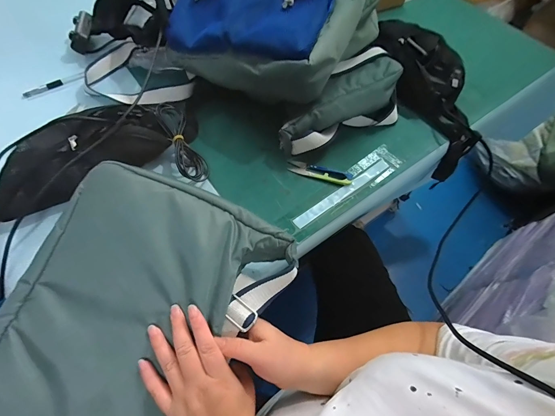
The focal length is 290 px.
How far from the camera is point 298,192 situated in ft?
1.677

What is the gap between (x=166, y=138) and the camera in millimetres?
499

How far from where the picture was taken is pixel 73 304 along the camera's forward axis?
1.071 ft

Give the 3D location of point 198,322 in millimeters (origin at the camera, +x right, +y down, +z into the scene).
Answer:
(-86, 124, 318)

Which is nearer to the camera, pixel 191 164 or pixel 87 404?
pixel 87 404

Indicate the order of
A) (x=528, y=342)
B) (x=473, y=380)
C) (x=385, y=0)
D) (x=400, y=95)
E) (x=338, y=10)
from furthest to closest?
(x=385, y=0) > (x=400, y=95) > (x=338, y=10) > (x=528, y=342) > (x=473, y=380)

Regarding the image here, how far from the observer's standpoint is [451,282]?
117.8 centimetres

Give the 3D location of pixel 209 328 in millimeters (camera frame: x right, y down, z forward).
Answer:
(-77, 138, 334)

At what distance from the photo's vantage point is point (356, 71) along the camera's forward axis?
549 mm

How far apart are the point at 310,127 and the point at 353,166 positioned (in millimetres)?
123

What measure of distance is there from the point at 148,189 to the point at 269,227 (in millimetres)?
161

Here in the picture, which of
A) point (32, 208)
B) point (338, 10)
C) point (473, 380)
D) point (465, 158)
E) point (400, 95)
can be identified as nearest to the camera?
point (473, 380)

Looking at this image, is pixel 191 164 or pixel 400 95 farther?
pixel 400 95

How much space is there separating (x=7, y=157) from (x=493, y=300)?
1240 mm

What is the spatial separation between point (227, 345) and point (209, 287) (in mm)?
67

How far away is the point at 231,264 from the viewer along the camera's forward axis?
357mm

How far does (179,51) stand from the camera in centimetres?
54.4

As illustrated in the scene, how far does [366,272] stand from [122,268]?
47.1cm

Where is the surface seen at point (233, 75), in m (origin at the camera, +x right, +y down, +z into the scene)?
(-0.076, -0.229, 0.507)

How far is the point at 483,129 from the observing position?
1.264 metres

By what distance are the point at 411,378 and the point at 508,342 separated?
0.136 metres

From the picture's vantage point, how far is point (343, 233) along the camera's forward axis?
2.120ft
